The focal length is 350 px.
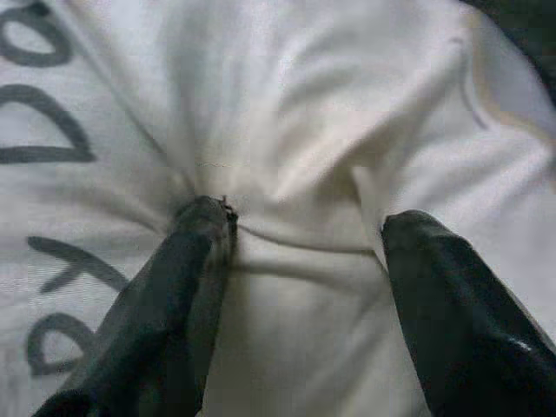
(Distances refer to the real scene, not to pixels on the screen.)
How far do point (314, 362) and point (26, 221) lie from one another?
0.079 m

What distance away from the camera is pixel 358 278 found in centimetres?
10.2

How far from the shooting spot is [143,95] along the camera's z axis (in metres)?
0.088

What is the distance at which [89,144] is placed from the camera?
0.271 ft

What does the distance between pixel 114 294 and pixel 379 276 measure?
0.071 m

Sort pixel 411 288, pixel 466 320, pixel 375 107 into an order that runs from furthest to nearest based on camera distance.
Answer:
pixel 375 107
pixel 411 288
pixel 466 320

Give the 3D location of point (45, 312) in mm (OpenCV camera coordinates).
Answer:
(-50, 23, 77)

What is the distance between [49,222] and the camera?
0.257 ft

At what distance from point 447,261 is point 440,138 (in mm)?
60

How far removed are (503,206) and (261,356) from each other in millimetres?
90

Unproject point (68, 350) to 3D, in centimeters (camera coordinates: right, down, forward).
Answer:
(-4.5, 3.1, 7.6)

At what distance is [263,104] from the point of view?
9.9 centimetres

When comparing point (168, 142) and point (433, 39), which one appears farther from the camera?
point (433, 39)

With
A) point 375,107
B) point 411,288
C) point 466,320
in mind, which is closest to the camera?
point 466,320

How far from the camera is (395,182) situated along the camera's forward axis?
0.110 metres

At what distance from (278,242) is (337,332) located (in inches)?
1.20

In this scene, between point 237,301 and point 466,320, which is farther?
point 237,301

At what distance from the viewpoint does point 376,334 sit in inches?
4.06

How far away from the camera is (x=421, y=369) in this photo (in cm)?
7.8

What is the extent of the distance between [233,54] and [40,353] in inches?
3.36

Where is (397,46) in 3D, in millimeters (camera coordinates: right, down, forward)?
(39, -52, 115)

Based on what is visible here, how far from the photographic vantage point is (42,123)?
8.1cm
